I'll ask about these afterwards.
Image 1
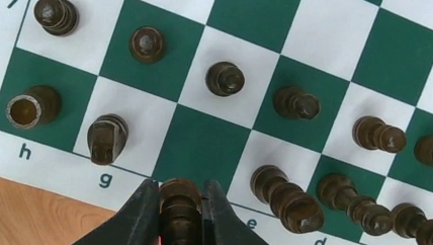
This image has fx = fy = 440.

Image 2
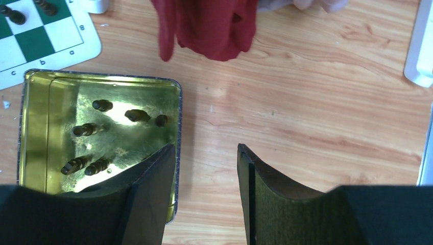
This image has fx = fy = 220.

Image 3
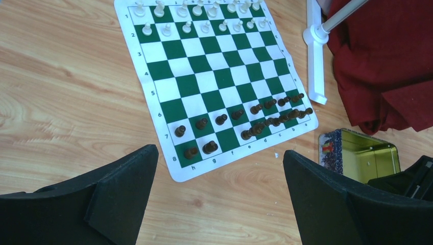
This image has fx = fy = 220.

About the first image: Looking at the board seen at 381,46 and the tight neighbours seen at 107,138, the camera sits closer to the tight neighbours.
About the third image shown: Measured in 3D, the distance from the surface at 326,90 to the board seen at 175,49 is 14 in.
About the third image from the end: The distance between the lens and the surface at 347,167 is 8 in.
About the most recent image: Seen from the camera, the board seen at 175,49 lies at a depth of 16 in.
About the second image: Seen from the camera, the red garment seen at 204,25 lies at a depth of 7 in.
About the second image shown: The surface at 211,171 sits 12 in from the camera.
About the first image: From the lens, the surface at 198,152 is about 8 in away.
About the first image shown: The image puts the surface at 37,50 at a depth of 7 in.
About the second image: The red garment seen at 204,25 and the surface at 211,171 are 8 in apart.
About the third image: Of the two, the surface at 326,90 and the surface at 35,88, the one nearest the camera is the surface at 35,88.
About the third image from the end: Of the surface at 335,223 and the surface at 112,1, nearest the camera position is the surface at 112,1.
